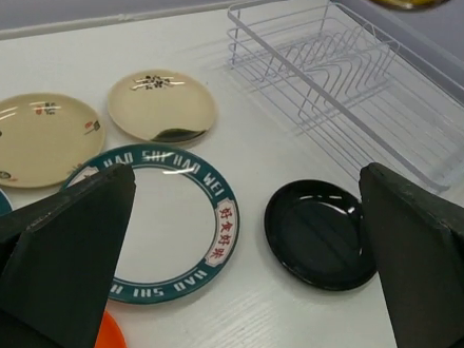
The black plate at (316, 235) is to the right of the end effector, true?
Yep.
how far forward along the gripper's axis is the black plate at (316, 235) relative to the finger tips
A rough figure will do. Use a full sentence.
Ignoring sideways offset, the black plate at (316, 235) is ahead of the fingertips along the gripper's axis by 12 centimetres.
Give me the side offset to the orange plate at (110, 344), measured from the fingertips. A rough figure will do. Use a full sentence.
The TCP must translate sideways to align with the orange plate at (110, 344), by 13 centimetres left.
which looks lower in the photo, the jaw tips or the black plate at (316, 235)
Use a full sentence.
The black plate at (316, 235) is lower in the photo.
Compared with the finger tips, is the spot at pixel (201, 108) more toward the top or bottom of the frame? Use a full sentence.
The spot at pixel (201, 108) is closer to the top edge than the finger tips.
